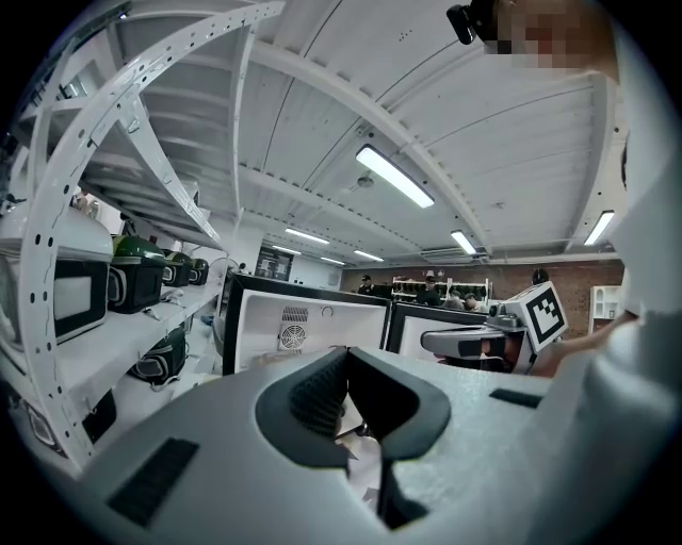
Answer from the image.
**Question:** i need the depth for the spot at pixel <295, 345>
**Answer:** 0.50 meters or so.

**Question:** Give the 3D distance separating the spot at pixel <453, 247> and the spot at pixel <295, 345>.
**Answer:** Approximately 4.67 meters.

**Question:** Measure the straight-line distance from the spot at pixel <348, 163> to the spot at pixel <362, 269>.
**Answer:** Roughly 3.82 meters.

**Question:** Is the camera more than 6 meters away from the spot at pixel <453, 247>?
**Answer:** no

**Question:** How far is the spot at pixel <271, 175> from me, looking through this camera?
**Answer:** About 2.36 meters.

**Question:** Camera distance of the spot at pixel <302, 259>?
**Answer:** It's roughly 5.05 meters from the lens.

**Question:** How far off is the spot at pixel <271, 175> from the spot at pixel <488, 231>?
**Answer:** I'd say 4.40 meters.

**Question:** Less than 2 meters between the lens and the spot at pixel <362, 269>?
**Answer:** no

